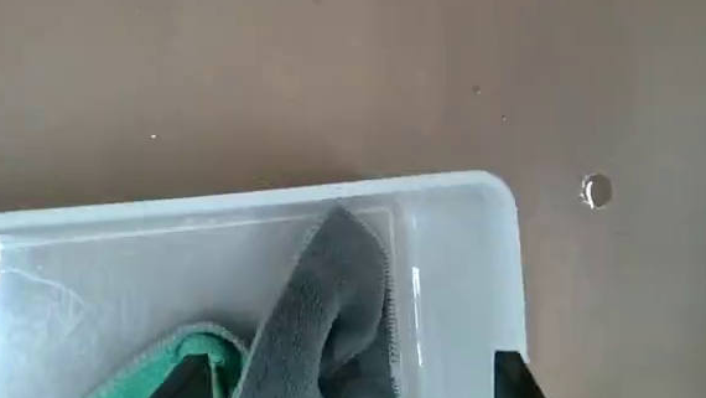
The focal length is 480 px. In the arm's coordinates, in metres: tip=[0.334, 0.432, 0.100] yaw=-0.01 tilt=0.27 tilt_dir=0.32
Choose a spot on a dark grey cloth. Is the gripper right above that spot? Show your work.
Dark grey cloth: pixel (326, 346)
Spot straight below the gripper: (333, 311)
Offset right in the picture ≈ -0.002 m
Offset up in the picture ≈ -0.017 m
Picture right, in the arm's axes = (cos(yaw), sin(yaw)) = (cos(-0.01), sin(-0.01)) = (1.000, -0.010)
Picture up, in the arm's axes = (-sin(yaw), cos(yaw)) = (0.010, 1.000)
Move = offset right * picture right + offset up * picture up = -0.002 * (1.000, -0.010) + (-0.017) * (0.010, 1.000) = (-0.002, -0.017) m
Goal = tip + move = (0.334, 0.432) + (-0.002, -0.017) = (0.332, 0.415) m
Distance to move = sqrt((-0.002)^2 + (-0.017)^2) = 0.017 m
Lined up (within 0.02 m)? 0.017 < 0.02, so yes
